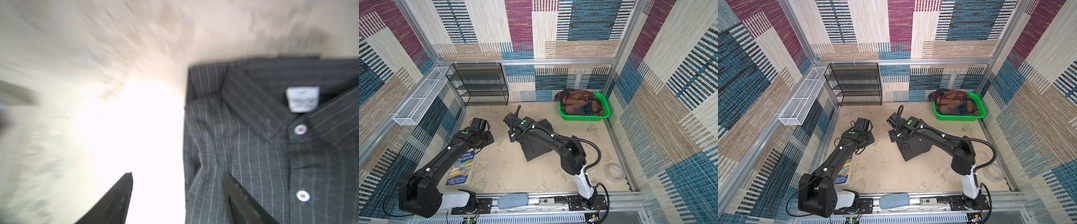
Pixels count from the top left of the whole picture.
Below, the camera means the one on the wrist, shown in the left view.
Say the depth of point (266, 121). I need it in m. ~0.17 m
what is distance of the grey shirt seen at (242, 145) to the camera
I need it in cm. ~18 cm
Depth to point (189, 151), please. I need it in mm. ~209 mm
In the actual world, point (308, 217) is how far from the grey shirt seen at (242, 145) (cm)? ~10 cm
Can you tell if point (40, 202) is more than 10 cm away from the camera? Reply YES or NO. YES
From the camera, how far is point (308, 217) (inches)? ~6 in
